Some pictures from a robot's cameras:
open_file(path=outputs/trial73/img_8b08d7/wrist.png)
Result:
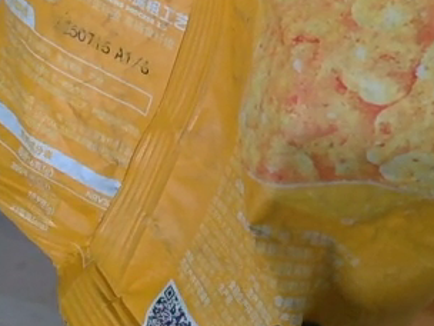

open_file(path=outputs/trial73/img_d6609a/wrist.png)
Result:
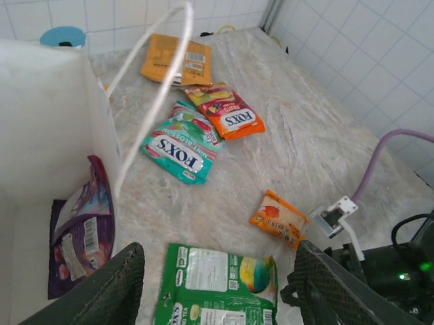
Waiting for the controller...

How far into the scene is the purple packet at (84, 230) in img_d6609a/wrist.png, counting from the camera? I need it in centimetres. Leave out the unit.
28.0
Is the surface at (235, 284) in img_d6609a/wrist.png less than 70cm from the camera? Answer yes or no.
Yes
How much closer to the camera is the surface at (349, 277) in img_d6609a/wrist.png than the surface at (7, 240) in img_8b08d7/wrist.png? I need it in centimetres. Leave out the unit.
14.0
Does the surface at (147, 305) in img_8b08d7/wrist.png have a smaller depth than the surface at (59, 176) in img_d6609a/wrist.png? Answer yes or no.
Yes
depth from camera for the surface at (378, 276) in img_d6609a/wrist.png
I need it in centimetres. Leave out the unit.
29.5
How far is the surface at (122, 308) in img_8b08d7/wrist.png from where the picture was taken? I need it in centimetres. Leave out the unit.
12.5
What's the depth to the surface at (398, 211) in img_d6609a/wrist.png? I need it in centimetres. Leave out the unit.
57.5
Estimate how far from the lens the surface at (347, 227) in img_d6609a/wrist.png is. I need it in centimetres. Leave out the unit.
32.3
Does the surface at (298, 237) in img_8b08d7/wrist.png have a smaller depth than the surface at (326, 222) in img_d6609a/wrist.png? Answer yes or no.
Yes
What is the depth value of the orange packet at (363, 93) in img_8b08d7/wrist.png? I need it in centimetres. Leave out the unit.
8.0
